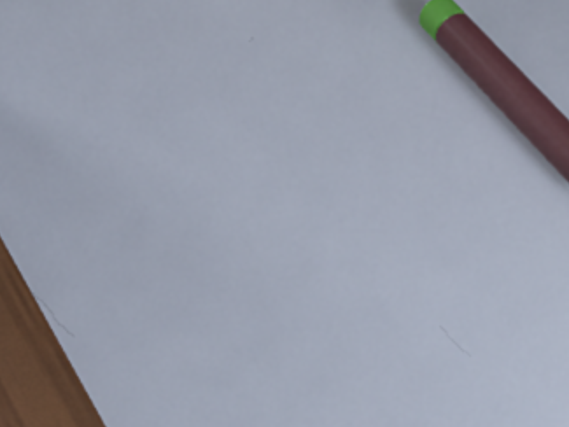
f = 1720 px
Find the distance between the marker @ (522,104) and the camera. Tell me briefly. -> 60.7 cm from the camera.
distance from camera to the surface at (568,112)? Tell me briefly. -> 62.5 cm or so.
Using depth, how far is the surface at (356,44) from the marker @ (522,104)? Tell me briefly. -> Close to 7.3 cm.
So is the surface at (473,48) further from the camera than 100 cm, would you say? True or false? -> false
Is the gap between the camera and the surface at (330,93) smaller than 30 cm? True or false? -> false
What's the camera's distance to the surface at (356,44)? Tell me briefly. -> Around 64.5 cm.
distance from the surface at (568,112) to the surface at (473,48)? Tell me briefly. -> Roughly 4.2 cm in a straight line.
